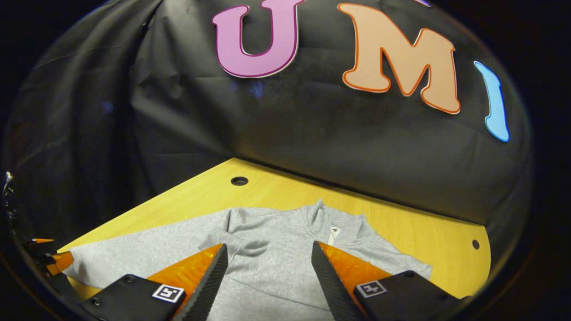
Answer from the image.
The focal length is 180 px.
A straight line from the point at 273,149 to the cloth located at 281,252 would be 361 mm long.
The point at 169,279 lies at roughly 64 mm from the camera.
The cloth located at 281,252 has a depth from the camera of 282 mm.
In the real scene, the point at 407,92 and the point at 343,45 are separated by 203 mm, point to point.
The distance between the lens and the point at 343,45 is 338 mm.
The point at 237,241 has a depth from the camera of 274 mm.
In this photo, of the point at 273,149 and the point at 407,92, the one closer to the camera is the point at 407,92.
